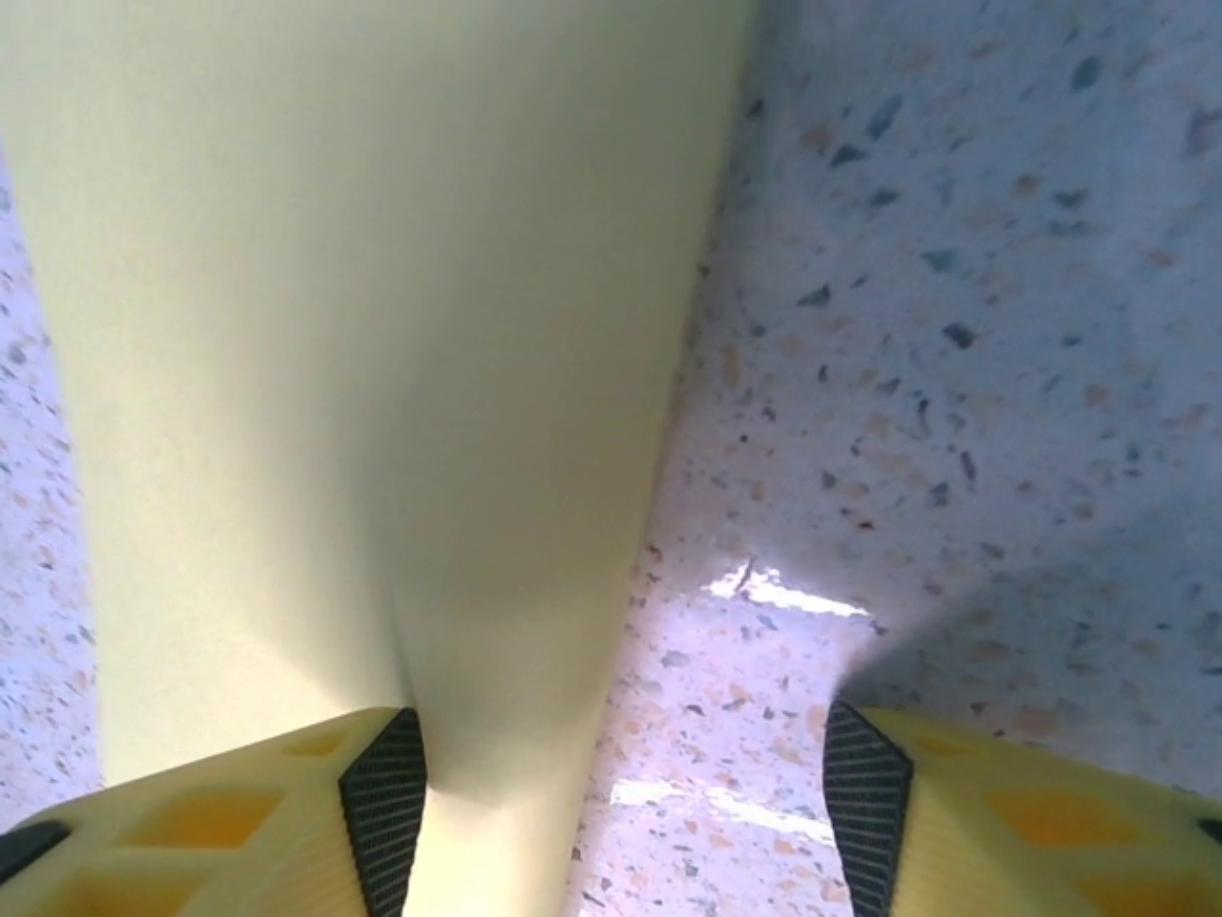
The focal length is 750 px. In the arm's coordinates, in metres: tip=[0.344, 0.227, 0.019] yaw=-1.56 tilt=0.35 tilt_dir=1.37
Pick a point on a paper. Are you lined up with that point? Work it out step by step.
Paper: at (363, 344)
Where the gripper would land: (649, 693)
Gap right in the image ≈ -0.035 m
Gap up in the image ≈ 0.046 m
Image right, in the arm's axes = (cos(yaw), sin(yaw)) = (cos(-1.56), sin(-1.56)) = (0.011, -1.000)
Image up, in the arm's axes = (-sin(yaw), cos(yaw)) = (1.000, 0.011)
Move = gap right · image right + gap up · image up = -0.035 · (0.011, -1.000) + 0.046 · (1.000, 0.011) = (0.046, 0.036) m
New position = tip + move = (0.344, 0.227) + (0.046, 0.036) = (0.390, 0.263) m
Distance to move = √(0.046² + 0.036²) = 0.058 m
Lined up (within 0.02 m)? 0.058 ≥ 0.02, so no
